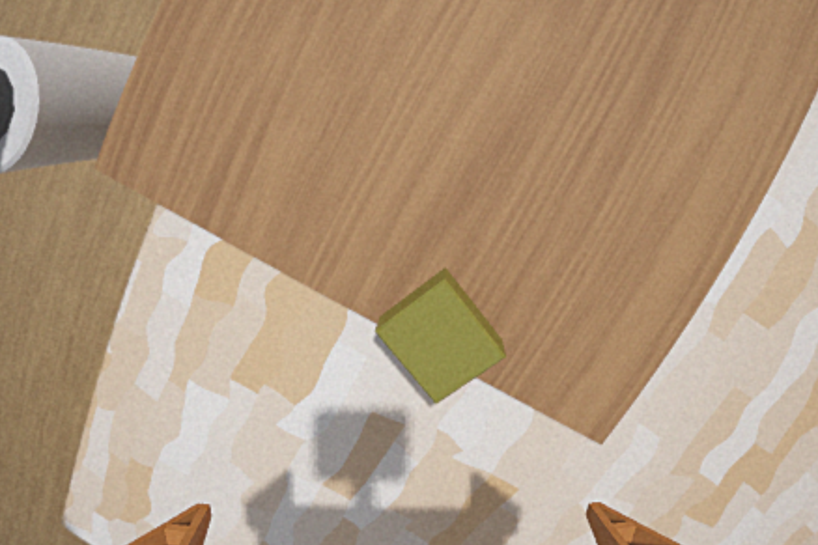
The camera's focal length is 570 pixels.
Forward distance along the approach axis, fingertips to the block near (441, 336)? Around 0.146 meters
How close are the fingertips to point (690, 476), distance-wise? Around 0.271 meters
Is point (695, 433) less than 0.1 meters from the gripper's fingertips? No
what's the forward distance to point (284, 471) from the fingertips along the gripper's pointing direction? Around 0.189 meters
